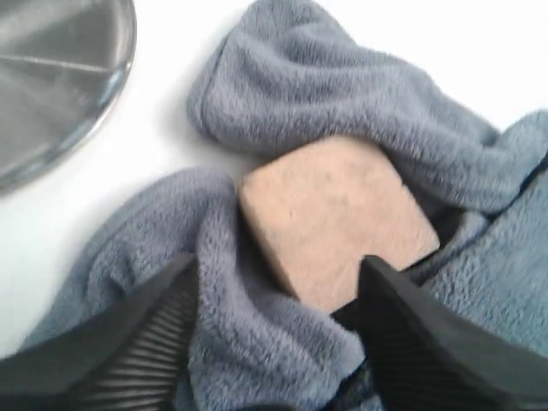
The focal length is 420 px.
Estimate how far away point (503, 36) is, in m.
0.364
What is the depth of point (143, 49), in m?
0.324
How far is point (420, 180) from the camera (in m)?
0.227
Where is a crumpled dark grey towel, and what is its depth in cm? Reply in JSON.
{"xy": [360, 86], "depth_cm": 24.1}
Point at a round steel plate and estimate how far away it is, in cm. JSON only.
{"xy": [51, 78], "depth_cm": 30.6}
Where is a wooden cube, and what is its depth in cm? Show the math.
Location: (334, 218)
Edge pixels: (266, 257), (400, 177)
Size in pixels = sqrt((400 - 266)^2 + (257 - 177)^2) = 156 px
Actual size ≈ 8.2 cm
Distance from the camera = focal length * actual size / size in pixels = 420 * 8.2 / 156 = 22.1 cm
